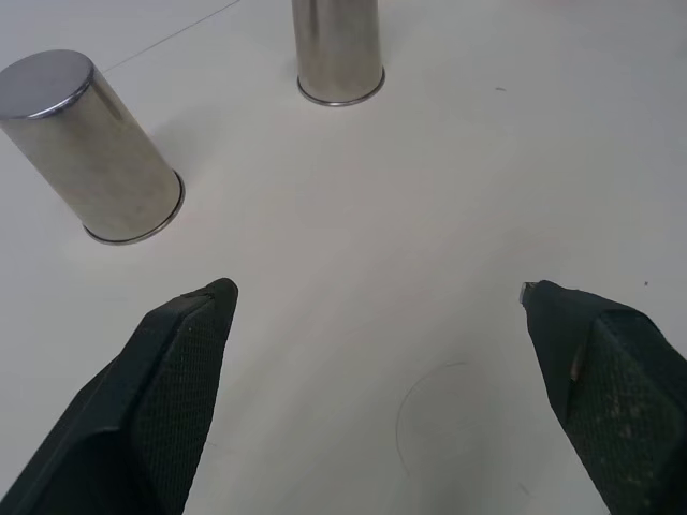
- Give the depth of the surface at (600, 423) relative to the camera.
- Roughly 71 mm from the viewpoint.
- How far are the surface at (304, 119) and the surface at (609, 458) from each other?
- approx 244 mm
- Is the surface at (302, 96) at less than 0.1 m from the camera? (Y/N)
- N
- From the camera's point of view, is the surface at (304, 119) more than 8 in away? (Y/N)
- Y
